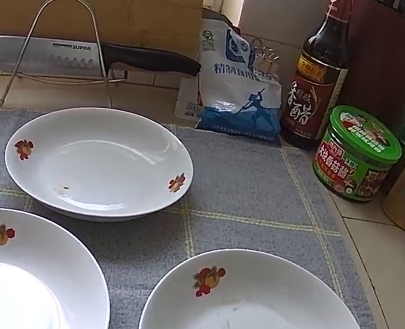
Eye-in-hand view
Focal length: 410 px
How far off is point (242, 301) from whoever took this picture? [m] I'd say 0.326 meters.
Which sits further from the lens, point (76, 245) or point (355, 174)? It's point (355, 174).
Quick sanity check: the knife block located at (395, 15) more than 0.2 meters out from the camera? Yep.
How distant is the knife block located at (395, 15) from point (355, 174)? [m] Just about 0.223 meters.
